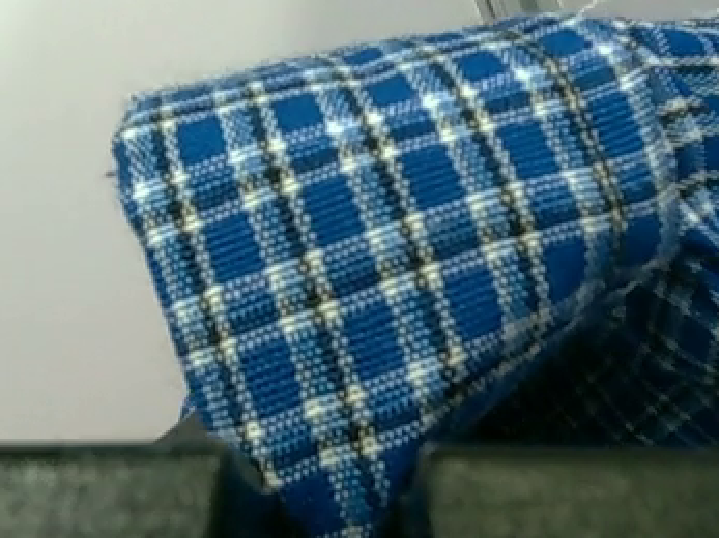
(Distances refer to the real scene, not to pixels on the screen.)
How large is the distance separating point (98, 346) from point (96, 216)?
0.217 feet

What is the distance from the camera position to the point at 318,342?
0.065 meters

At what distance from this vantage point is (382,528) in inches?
2.56

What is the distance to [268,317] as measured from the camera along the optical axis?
6.5 centimetres

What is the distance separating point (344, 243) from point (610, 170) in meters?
0.024

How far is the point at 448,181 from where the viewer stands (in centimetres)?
6.8

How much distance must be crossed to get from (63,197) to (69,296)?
0.163 ft

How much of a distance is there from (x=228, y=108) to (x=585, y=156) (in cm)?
3.1

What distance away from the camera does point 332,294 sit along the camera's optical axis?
6.6cm

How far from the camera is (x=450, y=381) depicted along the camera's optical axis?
6.6cm

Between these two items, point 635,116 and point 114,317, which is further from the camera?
point 114,317

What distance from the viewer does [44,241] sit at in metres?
0.395

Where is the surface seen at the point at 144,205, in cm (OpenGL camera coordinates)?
(-1.8, 0.5, -6.6)

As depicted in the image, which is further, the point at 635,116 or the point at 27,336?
the point at 27,336

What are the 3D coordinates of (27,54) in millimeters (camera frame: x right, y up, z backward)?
(-159, 103, -380)

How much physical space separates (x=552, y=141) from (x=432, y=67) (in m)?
0.013

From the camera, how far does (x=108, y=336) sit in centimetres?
41.2

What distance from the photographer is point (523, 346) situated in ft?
0.226

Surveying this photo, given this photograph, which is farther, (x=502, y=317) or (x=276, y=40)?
(x=276, y=40)

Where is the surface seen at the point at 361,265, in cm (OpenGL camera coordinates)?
(0.0, 0.0, -6.6)
